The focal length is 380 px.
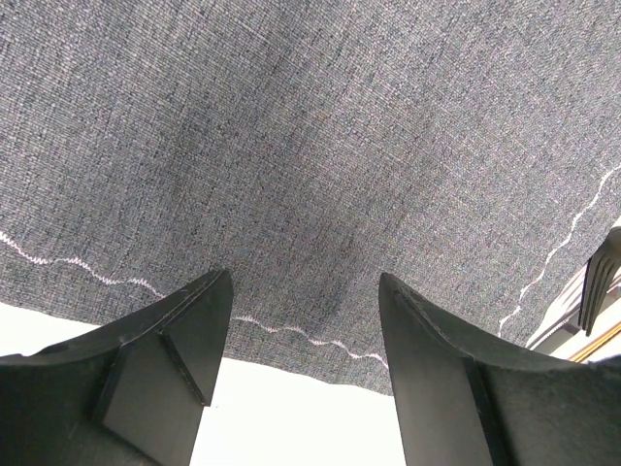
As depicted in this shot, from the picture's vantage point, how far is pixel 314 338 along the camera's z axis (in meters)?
0.168

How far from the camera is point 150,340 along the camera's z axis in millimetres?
78

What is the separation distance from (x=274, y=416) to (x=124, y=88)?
15.3cm

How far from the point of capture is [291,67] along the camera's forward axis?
12.6 centimetres

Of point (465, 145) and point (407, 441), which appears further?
point (465, 145)

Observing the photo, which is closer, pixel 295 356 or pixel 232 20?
pixel 232 20

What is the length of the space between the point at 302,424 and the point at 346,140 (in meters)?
0.140

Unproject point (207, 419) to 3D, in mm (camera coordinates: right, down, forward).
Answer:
(-50, 82, 168)

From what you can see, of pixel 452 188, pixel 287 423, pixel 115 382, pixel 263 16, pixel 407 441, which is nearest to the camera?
pixel 115 382

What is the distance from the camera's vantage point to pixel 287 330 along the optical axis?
163 mm

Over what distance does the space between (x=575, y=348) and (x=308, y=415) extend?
173 mm

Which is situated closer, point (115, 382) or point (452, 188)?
point (115, 382)

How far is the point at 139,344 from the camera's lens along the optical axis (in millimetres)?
74

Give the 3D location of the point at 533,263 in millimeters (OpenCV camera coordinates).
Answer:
(112, 12, 190)

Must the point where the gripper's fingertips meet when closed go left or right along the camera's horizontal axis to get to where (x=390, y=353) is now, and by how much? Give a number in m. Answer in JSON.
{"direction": "right", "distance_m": 0.028}

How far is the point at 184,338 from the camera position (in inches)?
3.78

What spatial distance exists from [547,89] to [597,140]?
0.138 feet

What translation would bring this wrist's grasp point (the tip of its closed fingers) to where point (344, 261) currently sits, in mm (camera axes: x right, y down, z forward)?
(17, -7, 9)

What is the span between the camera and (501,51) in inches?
5.66

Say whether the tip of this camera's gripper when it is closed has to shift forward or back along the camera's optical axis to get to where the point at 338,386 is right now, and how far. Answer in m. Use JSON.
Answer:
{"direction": "forward", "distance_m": 0.034}

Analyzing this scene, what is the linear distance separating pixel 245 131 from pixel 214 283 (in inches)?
2.11

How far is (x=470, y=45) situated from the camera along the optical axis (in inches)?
5.49

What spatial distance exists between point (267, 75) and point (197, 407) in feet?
0.353

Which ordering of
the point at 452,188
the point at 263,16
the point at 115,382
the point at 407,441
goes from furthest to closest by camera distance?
the point at 452,188 → the point at 263,16 → the point at 407,441 → the point at 115,382

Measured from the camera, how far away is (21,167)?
0.373 ft

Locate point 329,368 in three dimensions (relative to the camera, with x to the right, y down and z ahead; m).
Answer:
(0.006, 0.062, 0.177)

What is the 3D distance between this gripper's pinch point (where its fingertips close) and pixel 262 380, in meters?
0.055
